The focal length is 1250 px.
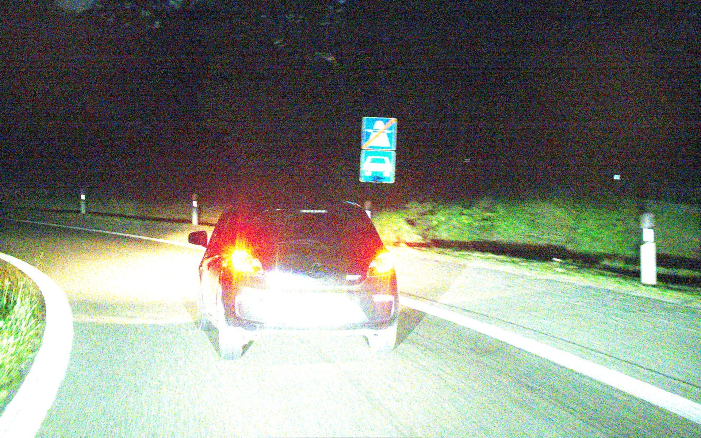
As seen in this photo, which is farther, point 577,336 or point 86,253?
point 86,253

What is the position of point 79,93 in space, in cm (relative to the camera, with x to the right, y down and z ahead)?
(-1683, -753, 7841)

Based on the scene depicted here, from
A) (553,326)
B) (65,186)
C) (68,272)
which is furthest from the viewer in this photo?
(65,186)

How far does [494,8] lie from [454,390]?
2715 cm

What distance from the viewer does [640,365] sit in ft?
35.1

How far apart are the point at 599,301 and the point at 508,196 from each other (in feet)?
81.7

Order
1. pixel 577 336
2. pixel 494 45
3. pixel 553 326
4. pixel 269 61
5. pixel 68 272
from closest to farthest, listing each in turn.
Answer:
pixel 577 336, pixel 553 326, pixel 68 272, pixel 494 45, pixel 269 61

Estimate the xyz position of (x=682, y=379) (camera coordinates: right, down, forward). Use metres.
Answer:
(2.68, 1.31, 10.02)

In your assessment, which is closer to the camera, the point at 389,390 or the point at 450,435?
the point at 450,435

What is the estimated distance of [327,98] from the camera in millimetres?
43417

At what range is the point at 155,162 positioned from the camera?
76255 millimetres

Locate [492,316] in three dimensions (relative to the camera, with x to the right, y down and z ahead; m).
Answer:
(1.71, 1.20, 14.80)

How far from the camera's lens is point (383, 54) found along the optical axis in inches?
1663

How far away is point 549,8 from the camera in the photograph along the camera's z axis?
101 ft

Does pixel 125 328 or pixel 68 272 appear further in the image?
pixel 68 272

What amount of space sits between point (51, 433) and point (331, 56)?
36562 millimetres

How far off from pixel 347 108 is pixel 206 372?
1315 inches

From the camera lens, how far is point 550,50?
1230 inches

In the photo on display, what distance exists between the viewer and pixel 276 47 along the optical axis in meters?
41.6

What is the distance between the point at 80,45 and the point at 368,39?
1507 inches

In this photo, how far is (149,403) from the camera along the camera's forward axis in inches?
367

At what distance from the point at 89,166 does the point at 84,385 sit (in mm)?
70486

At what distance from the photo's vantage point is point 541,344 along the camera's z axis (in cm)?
1216
